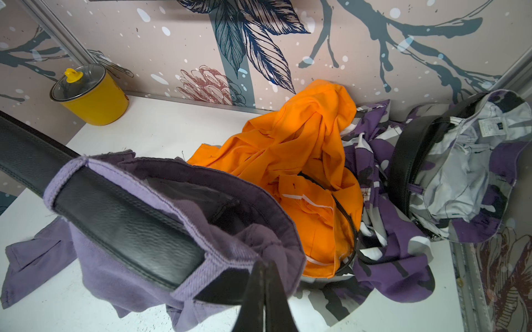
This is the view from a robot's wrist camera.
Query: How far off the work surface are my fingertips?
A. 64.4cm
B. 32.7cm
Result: B
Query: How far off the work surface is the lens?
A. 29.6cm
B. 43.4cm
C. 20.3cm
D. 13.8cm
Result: B
